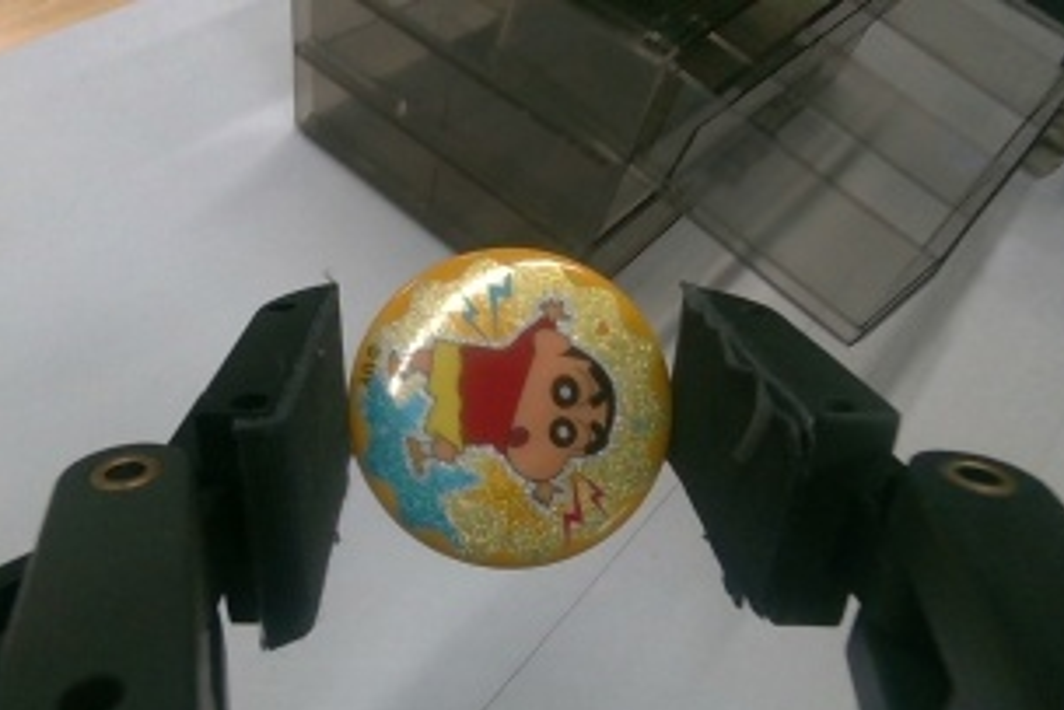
To grasp the round glittery badge, the gripper must open about 39 mm.
